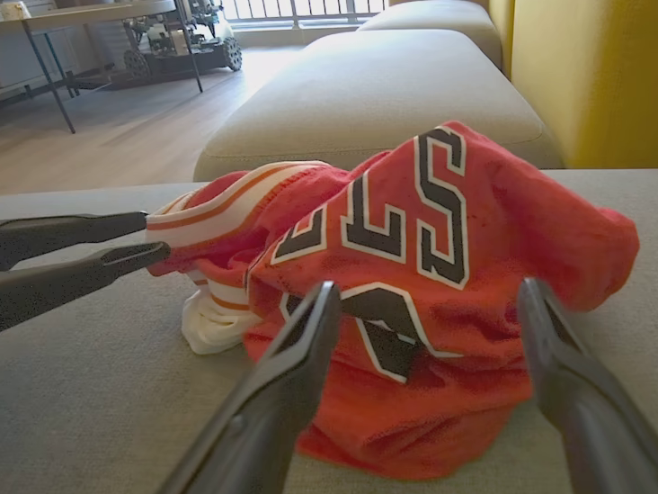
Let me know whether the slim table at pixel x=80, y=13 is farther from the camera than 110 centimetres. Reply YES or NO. YES.
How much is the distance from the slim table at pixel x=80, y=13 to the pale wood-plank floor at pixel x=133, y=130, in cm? Roughly 54.0 centimetres.
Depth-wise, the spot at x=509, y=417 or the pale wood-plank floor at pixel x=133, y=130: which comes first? The spot at x=509, y=417.
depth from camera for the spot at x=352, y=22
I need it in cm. Roughly 380.4 centimetres.
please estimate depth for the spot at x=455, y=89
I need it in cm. Roughly 78.8 centimetres.
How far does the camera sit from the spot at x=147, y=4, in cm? Roughly 224.3 centimetres.
